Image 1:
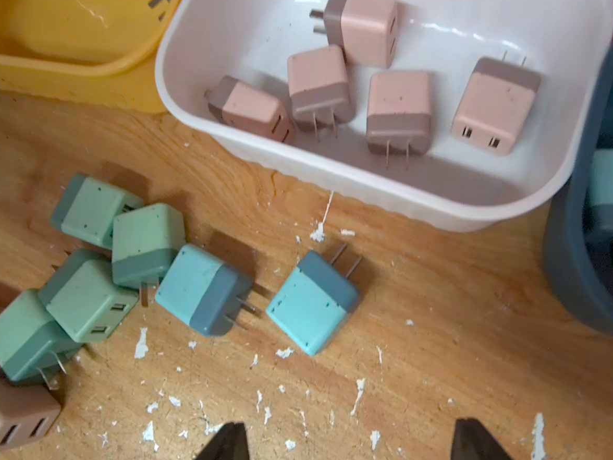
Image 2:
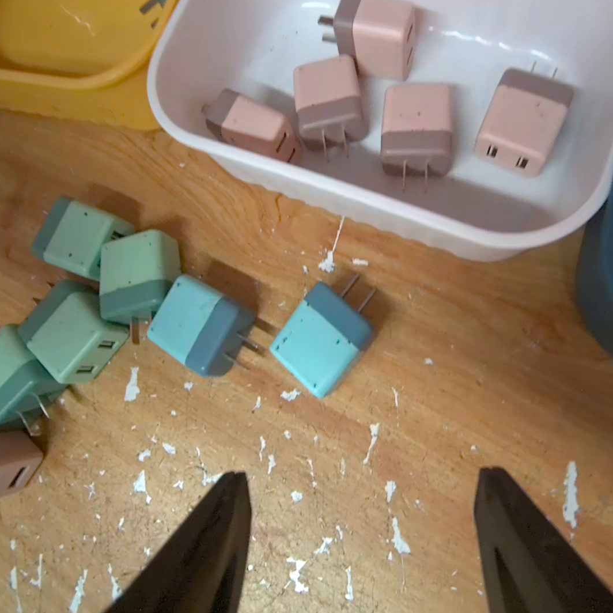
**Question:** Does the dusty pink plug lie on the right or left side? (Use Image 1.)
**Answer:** right

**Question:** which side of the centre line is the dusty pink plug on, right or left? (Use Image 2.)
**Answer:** right

